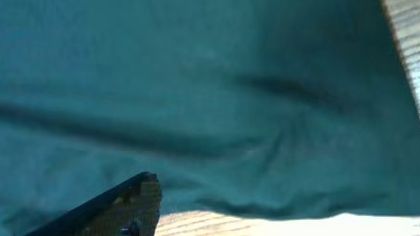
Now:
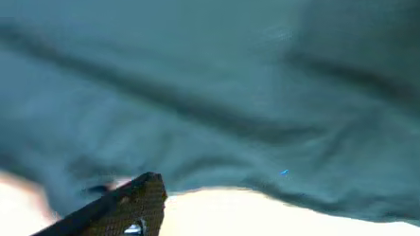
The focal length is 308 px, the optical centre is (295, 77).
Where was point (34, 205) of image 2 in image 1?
out of view
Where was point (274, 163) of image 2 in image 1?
[221, 179]
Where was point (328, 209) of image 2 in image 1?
[277, 215]
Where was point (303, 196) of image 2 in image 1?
[253, 207]
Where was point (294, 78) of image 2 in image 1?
[224, 94]
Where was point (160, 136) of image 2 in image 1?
[101, 170]
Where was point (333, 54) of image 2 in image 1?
[255, 67]
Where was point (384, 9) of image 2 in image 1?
[292, 21]
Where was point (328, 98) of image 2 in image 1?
[259, 108]
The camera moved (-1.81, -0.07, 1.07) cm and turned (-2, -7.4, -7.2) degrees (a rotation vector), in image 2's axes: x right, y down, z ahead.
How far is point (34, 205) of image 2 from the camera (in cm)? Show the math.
In image 1: out of view, so can't triangulate
Depth ≈ 48.1 cm
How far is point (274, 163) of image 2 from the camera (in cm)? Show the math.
In image 1: (221, 179)
Lens distortion: small
Corrected for the turn = (221, 179) rotated by (2, 7.4, 7.2) degrees = (251, 158)
Parallax in x = 251 - 274 = -23 px
Pixels from centre = 251 - 295 = -44 px
Depth = (focal length · move right - pixels from centre · move ahead) / parallax = (308 · (-1.81) - (-44) · 1.07) / (-23) = (-557.48 - (-47.08)) / (-23) = -510.4 / (-23) = 22.2 cm
